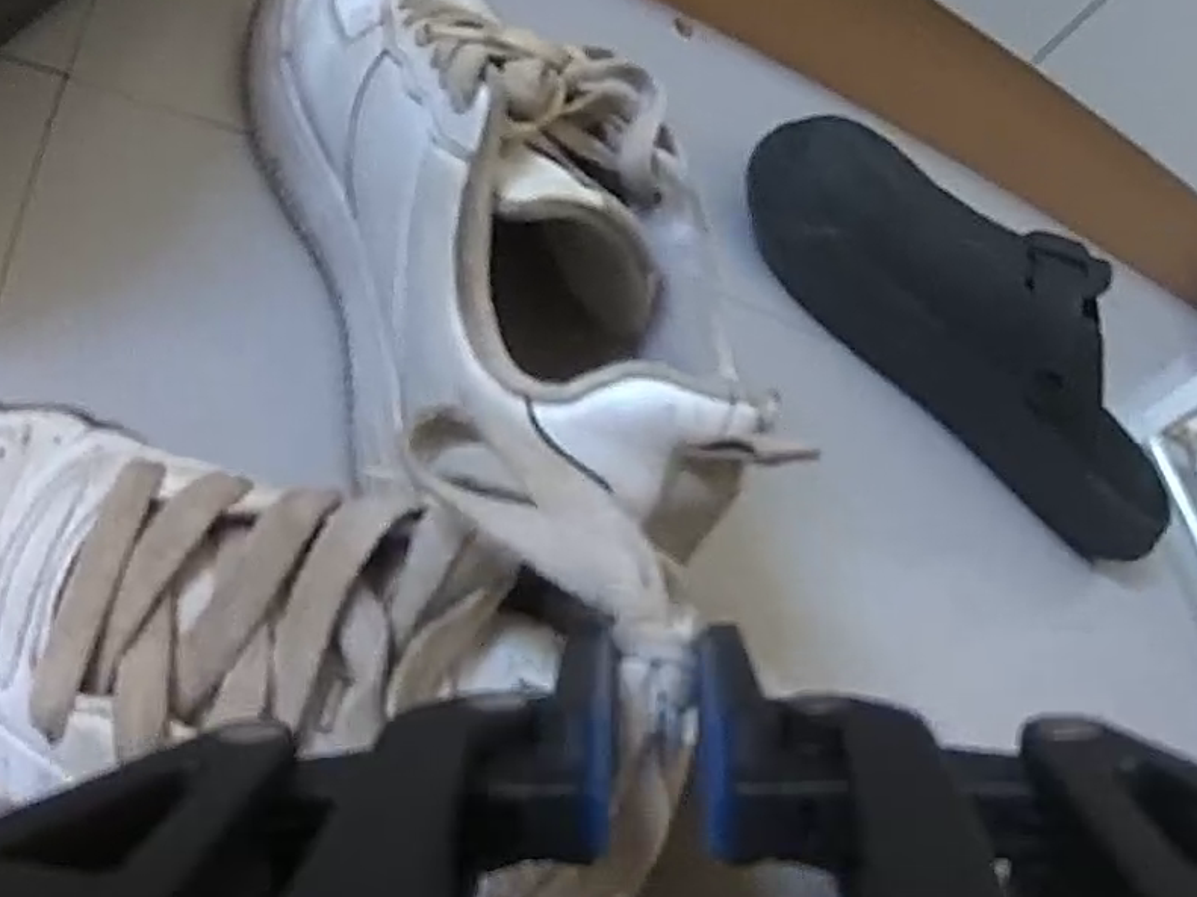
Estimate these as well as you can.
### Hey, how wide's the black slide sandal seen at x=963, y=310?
10.4 cm

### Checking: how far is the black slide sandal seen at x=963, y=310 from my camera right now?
49.2 cm

